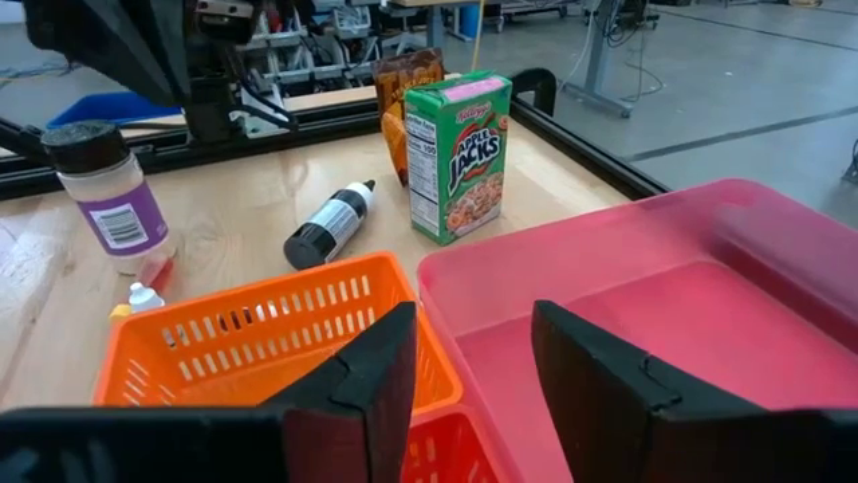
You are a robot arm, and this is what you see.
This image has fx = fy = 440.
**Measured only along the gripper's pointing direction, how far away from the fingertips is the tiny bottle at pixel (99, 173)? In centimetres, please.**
19.5cm

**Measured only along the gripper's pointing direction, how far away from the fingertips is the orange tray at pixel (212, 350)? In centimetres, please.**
11.8cm

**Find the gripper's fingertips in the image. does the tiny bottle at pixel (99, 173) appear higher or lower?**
higher

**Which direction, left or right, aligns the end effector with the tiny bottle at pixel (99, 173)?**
left

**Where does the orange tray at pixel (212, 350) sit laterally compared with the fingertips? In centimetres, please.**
left: 13.9cm

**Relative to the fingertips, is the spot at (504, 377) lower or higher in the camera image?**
lower

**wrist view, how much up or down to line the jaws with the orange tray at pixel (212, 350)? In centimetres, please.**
down: 9.1cm

